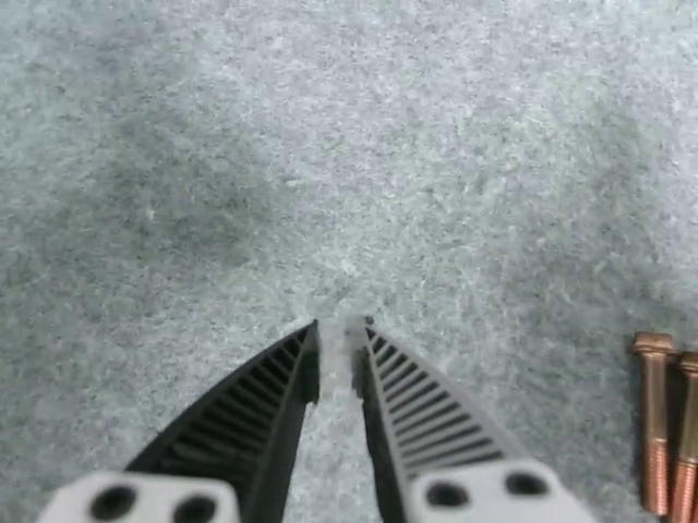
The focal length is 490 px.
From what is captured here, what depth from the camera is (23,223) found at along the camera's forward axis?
0.212 meters

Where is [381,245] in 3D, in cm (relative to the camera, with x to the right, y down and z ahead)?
(1.5, -0.7, 22.7)

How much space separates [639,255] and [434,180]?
0.107 m

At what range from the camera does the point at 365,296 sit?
0.718 feet

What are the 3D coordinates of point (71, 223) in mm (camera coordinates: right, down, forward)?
(-121, -16, 214)

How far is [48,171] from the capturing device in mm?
220

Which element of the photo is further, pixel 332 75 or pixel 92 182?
pixel 332 75

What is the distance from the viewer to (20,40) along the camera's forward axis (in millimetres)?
238

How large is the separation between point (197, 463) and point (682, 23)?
1.165 feet

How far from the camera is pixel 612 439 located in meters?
0.213

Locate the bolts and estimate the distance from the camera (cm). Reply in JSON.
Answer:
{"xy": [654, 423], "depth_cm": 20.8}

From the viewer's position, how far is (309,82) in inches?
9.84

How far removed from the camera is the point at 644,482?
0.681 ft

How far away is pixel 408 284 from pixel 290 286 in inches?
2.09

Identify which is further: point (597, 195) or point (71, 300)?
point (597, 195)

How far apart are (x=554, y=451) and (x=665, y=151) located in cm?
17.0

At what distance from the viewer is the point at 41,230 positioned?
21.2 centimetres
